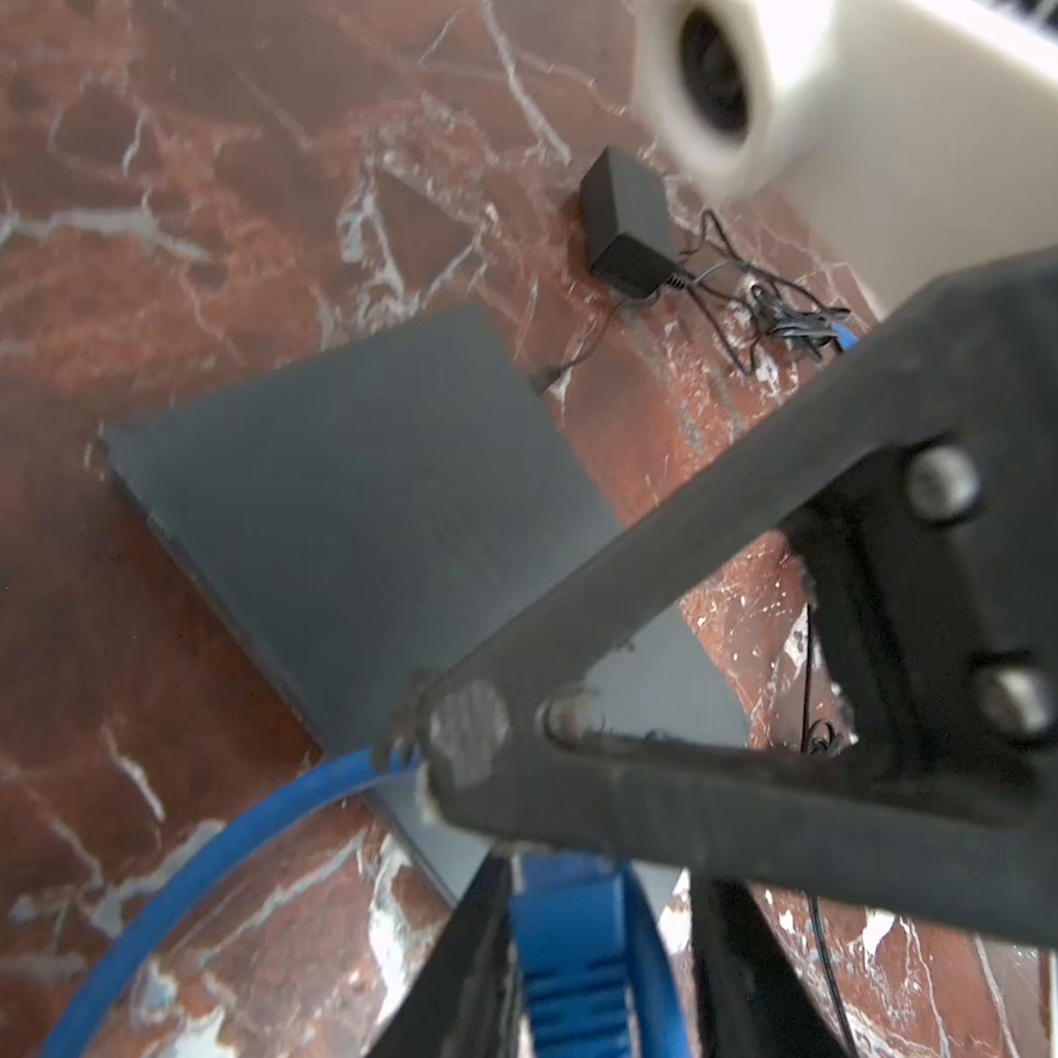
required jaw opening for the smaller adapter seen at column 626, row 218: 4.0 cm
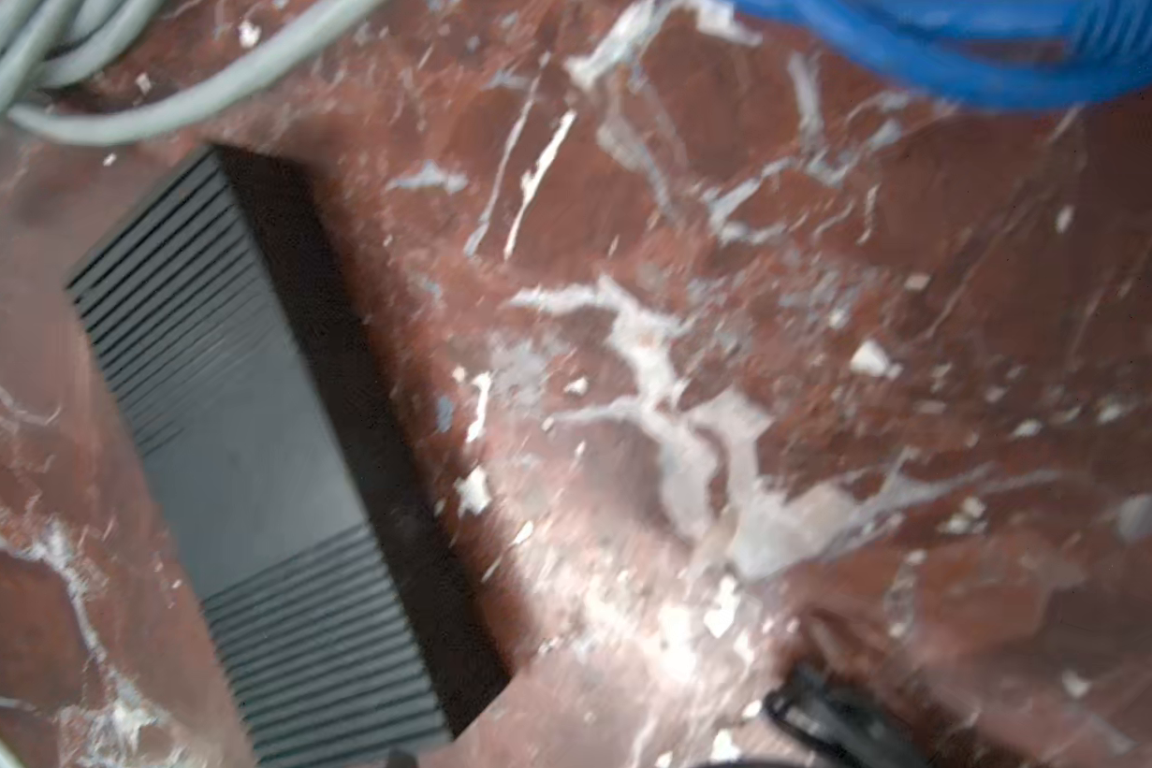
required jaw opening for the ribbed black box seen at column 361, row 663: 6.7 cm
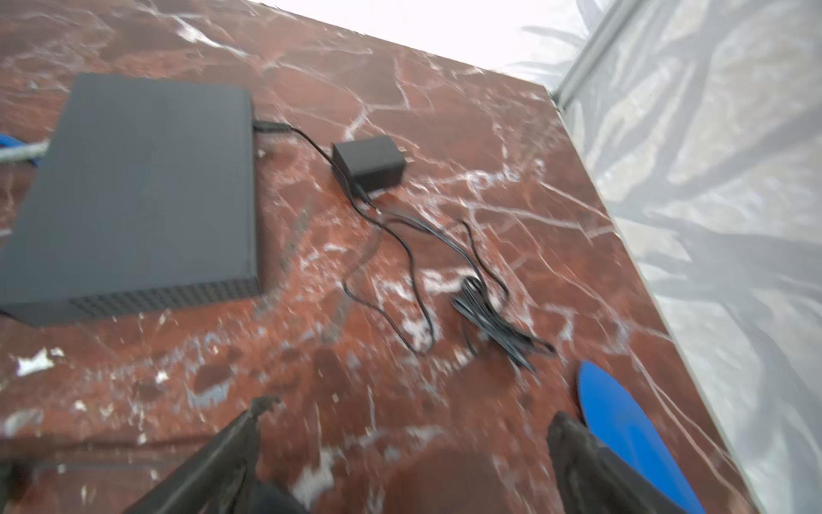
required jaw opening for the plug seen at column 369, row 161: 3.8 cm
